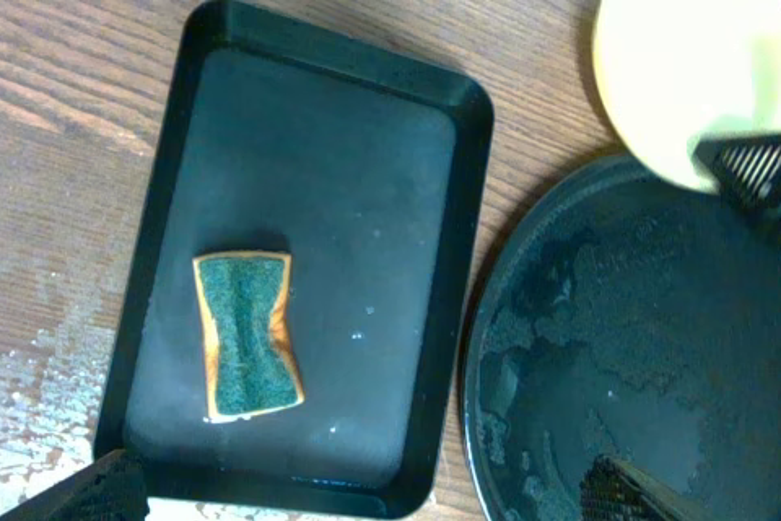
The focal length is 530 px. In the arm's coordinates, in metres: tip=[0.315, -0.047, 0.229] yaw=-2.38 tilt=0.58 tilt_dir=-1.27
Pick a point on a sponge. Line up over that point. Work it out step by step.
Sponge: at (254, 388)
Spot straight below the gripper: (257, 375)
Offset right in the picture: about -0.001 m
Offset up in the picture: about -0.007 m
Picture right, in the arm's axes = (cos(yaw), sin(yaw)) = (cos(-2.38), sin(-2.38)) = (-0.724, -0.690)
Picture up, in the arm's axes = (-sin(yaw), cos(yaw)) = (0.690, -0.724)
Move = offset right * picture right + offset up * picture up = -0.001 * (-0.724, -0.690) + (-0.007) * (0.690, -0.724) = (-0.004, 0.006) m
Target = tip + move = (0.315, -0.047) + (-0.004, 0.006) = (0.311, -0.041) m
Distance to move = sqrt((-0.004)^2 + 0.006^2) = 0.007 m
Lined up before the move (within 0.02 m)? 0.007 < 0.02, so yes
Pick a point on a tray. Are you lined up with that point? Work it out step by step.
Tray: at (326, 139)
Spot straight below the gripper: (257, 375)
Offset right in the picture: about 0.042 m
Offset up in the picture: about 0.147 m
Picture right, in the arm's axes = (cos(yaw), sin(yaw)) = (cos(-2.38), sin(-2.38)) = (-0.724, -0.690)
Picture up, in the arm's axes = (-sin(yaw), cos(yaw)) = (0.690, -0.724)
Move = offset right * picture right + offset up * picture up = 0.042 * (-0.724, -0.690) + 0.147 * (0.690, -0.724) = (0.071, -0.135) m
Target = tip + move = (0.315, -0.047) + (0.071, -0.135) = (0.386, -0.182) m
Distance to move = sqrt(0.071^2 + (-0.135)^2) = 0.153 m
Lined up (within 0.02 m)? 0.153 >= 0.02, so no
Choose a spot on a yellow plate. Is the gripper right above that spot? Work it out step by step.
Yellow plate: at (698, 62)
Spot straight below the gripper: (257, 375)
Offset right in the picture: about 0.323 m
Offset up in the picture: about 0.231 m
Picture right, in the arm's axes = (cos(yaw), sin(yaw)) = (cos(-2.38), sin(-2.38)) = (-0.724, -0.690)
Picture up, in the arm's axes = (-sin(yaw), cos(yaw)) = (0.690, -0.724)
Move = offset right * picture right + offset up * picture up = 0.323 * (-0.724, -0.690) + 0.231 * (0.690, -0.724) = (-0.074, -0.390) m
Target = tip + move = (0.315, -0.047) + (-0.074, -0.390) = (0.241, -0.437) m
Distance to move = sqrt((-0.074)^2 + (-0.390)^2) = 0.397 m
Lined up (within 0.02 m)? 0.397 >= 0.02, so no
